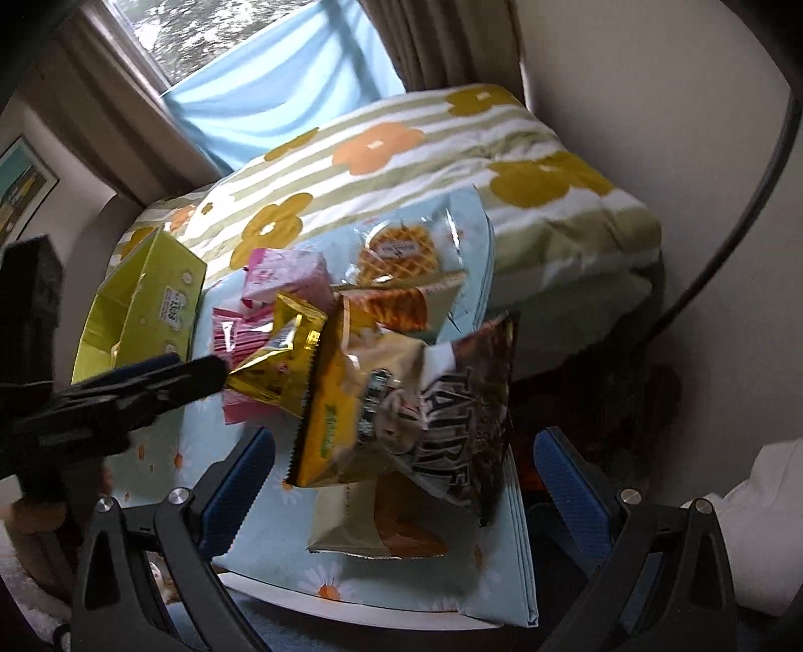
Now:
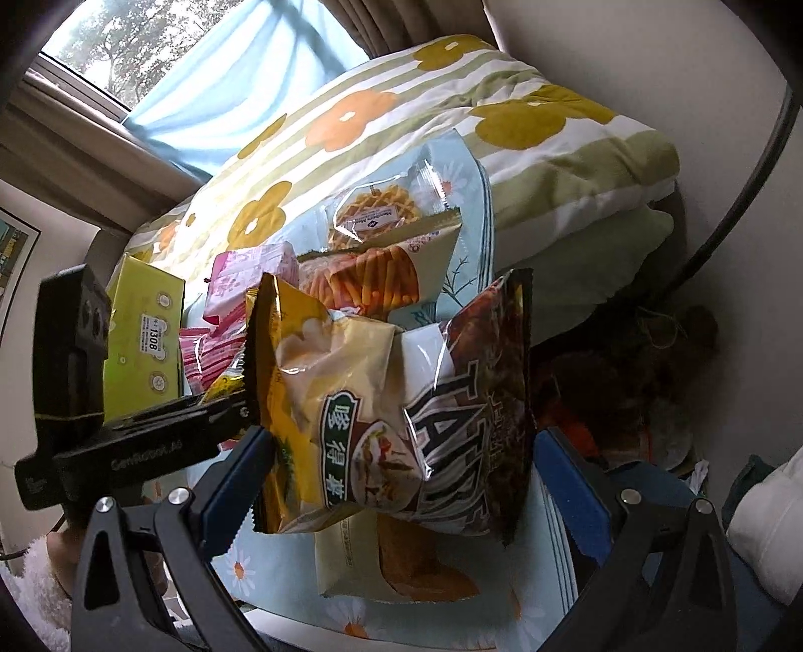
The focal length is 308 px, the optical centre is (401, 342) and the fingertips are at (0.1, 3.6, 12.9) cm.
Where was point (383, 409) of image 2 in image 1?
[405, 386]
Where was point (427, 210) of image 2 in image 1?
[442, 252]
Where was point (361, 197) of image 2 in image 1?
[391, 229]
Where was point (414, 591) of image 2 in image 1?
[397, 541]
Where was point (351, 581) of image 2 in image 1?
[344, 530]
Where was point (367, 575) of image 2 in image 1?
[361, 522]
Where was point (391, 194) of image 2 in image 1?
[416, 232]
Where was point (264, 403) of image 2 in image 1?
[321, 382]
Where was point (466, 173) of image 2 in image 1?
[477, 227]
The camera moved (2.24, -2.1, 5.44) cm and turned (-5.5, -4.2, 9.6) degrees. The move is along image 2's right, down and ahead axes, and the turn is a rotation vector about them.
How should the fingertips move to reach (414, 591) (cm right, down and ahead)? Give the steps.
In image 1: (397, 541)
Lens distortion: too large to triangulate
Estimated depth ≈ 11.7 cm
Right of the camera ≈ 0.6 cm
Down from the camera ≈ 12.5 cm
Offset = (right, down, depth) - fingertips = (0.6, 12.5, 11.7) - (0.1, 3.6, 12.9) = (0.5, 8.9, -1.2) cm
Is that point where the fingertips would close? no
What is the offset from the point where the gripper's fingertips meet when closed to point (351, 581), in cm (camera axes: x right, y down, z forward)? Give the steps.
In image 1: (344, 530)
Lens distortion: too large to triangulate
Estimated depth ≈ 12.5 cm
Right of the camera ≈ -2.7 cm
Down from the camera ≈ 12.7 cm
Offset = (right, down, depth) - fingertips = (-2.7, 12.7, 12.5) - (0.1, 3.6, 12.9) = (-2.8, 9.1, -0.4) cm
Is that point where the fingertips would close? no
